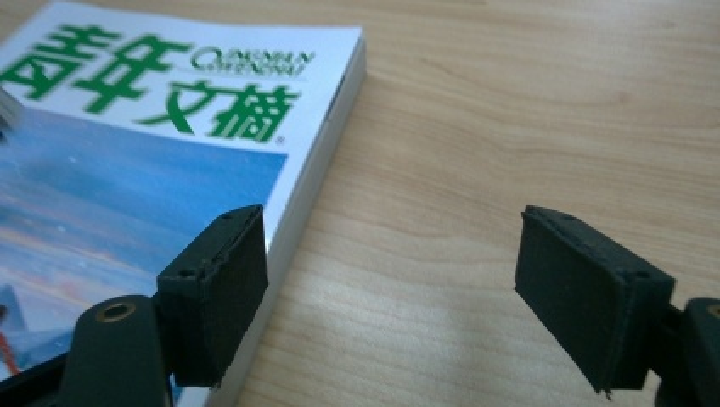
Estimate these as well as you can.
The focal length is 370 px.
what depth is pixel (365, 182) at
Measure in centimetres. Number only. 15.6
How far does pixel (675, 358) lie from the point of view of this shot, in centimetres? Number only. 6.0
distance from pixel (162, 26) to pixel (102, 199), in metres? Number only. 0.104
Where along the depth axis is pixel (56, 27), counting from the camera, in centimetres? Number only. 19.3
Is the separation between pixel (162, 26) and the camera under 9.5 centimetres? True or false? False
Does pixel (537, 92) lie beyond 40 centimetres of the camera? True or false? False
